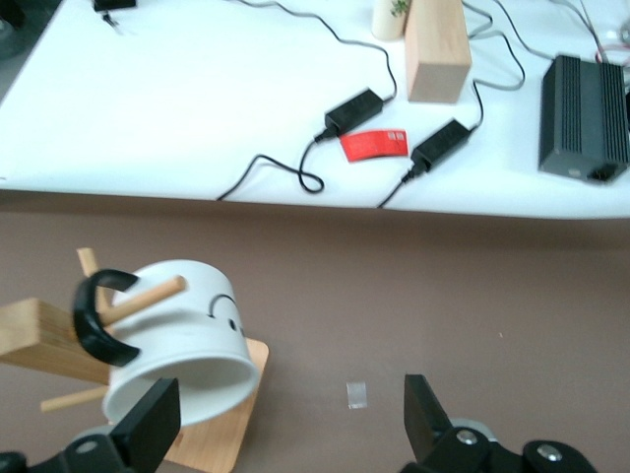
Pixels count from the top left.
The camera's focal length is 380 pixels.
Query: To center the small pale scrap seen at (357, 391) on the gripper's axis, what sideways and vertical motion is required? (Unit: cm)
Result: right 6 cm / down 16 cm
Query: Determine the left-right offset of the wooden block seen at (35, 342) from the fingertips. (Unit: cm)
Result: left 13 cm
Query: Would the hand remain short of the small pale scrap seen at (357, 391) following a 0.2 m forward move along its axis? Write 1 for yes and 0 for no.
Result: 1
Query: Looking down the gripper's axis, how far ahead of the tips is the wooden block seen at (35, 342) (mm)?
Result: 24 mm
